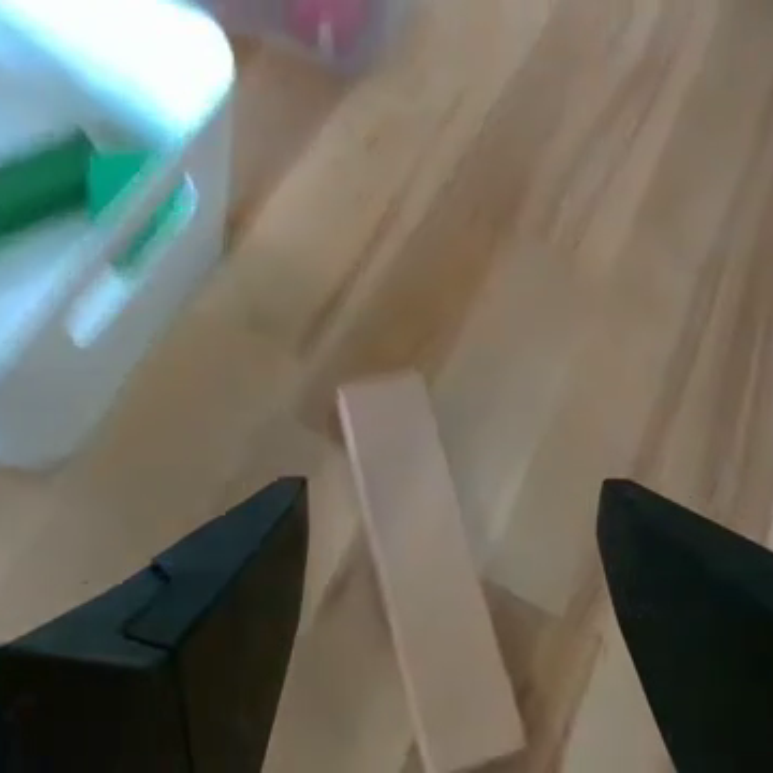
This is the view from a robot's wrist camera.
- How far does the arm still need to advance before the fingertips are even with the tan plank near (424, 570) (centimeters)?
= 9.0
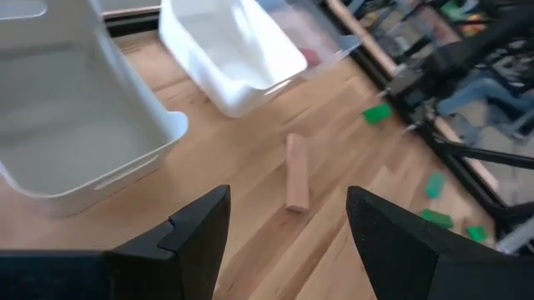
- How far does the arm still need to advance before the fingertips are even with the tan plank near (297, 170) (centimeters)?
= 26.4
